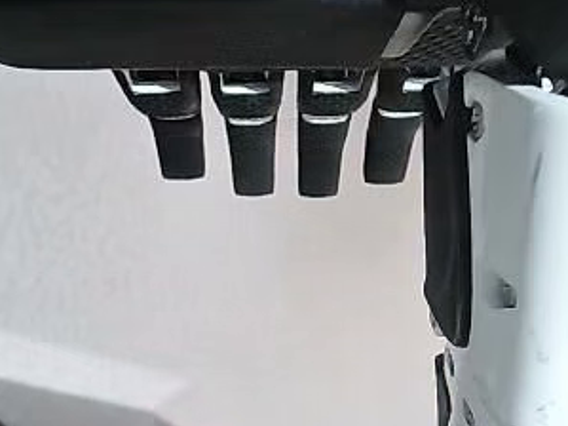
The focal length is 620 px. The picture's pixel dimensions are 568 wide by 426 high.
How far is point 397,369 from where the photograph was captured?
99.2 centimetres

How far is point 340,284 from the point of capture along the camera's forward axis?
0.89m

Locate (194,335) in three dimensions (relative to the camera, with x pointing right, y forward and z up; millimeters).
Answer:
(-106, 714, -143)

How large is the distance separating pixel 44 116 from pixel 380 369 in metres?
0.63

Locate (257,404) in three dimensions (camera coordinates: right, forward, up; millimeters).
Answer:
(-36, 785, -245)

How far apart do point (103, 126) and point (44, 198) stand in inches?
3.75

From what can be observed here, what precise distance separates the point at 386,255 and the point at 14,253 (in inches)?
22.34

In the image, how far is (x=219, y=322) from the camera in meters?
0.74

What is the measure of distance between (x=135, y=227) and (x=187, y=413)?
0.23 m

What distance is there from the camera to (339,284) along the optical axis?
34.98 inches

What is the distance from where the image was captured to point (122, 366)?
65.1cm

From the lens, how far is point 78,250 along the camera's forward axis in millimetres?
613

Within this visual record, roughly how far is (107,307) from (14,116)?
0.678 ft

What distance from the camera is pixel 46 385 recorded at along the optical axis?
0.60 m

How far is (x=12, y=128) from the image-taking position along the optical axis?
56.5 cm

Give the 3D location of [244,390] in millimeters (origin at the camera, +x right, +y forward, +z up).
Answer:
(-52, 769, -223)

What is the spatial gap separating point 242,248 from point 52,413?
29.8 cm

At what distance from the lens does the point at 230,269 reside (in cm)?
74.9
